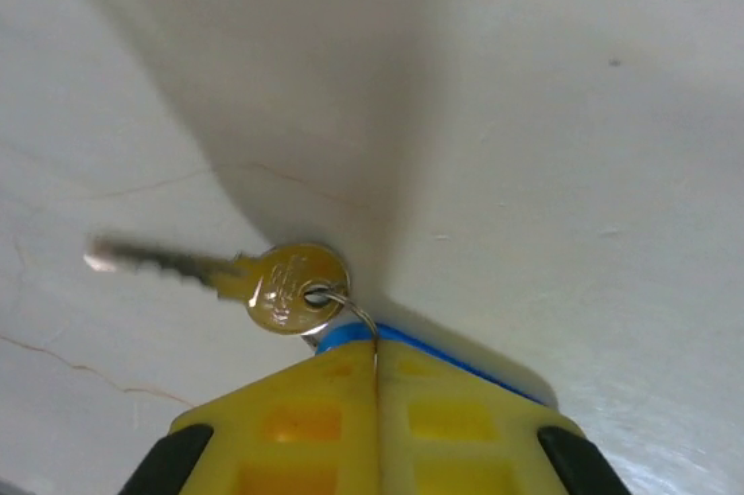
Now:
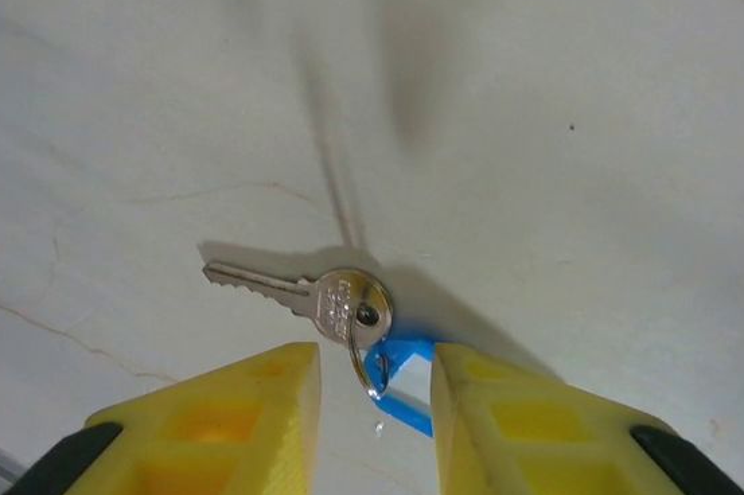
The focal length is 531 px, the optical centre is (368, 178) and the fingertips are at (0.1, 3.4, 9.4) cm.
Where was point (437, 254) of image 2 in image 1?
[454, 236]
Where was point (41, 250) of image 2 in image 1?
[5, 259]
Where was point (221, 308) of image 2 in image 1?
[209, 313]
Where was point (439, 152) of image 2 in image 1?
[448, 113]
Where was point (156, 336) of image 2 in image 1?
[142, 348]
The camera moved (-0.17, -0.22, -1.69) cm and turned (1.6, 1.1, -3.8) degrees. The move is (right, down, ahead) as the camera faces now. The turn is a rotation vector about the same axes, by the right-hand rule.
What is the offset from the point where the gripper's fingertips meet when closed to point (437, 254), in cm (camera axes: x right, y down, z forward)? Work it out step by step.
Same point in image 1: (454, 236)
Lens distortion: small
Without the rotation = (454, 236) rotated by (-1.6, -1.1, 3.8) degrees = (439, 256)
Parallax in x = 439 - 437 = 2 px, too small to triangulate
Depth ≈ 9.9 cm
Right of the camera = (x - centre x) · depth / focal length = (437 - 368) · 9.9 / 531 = 1.3 cm
Down from the camera = (y - centre y) · depth / focal length = (254 - 178) · 9.9 / 531 = 1.4 cm
From the fingertips = (right, down, depth) - fingertips = (1.3, 1.4, 9.9) - (0.1, 3.4, 9.4) = (1.2, -2.0, 0.5) cm
Would the fingertips close on that exact spot? maybe
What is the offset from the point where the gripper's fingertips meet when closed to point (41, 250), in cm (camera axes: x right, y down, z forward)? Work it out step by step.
Same point in image 1: (5, 259)
Lens distortion: small
Without the rotation = (5, 259) rotated by (-1.6, -1.1, 3.8) degrees = (-17, 250)
Parallax in x = -17 - 41 = -58 px
Pixels from centre = -17 - 368 = -385 px
Depth = (focal length · move right - pixels from centre · move ahead) / parallax = (531 · (-0.17) - (-385) · (-1.69)) / (-58) = (-90.27 - 650.65) / (-58) = -740.92 / (-58) = 12.8 cm
Right of the camera = (x - centre x) · depth / focal length = (41 - 368) · 12.8 / 531 = -7.9 cm
Down from the camera = (y - centre y) · depth / focal length = (250 - 178) · 12.8 / 531 = 1.7 cm
From the fingertips = (right, down, depth) - fingertips = (-7.9, 1.7, 12.8) - (0.1, 3.4, 9.4) = (-8.0, -1.7, 3.4) cm
Would the fingertips close on that exact spot? no
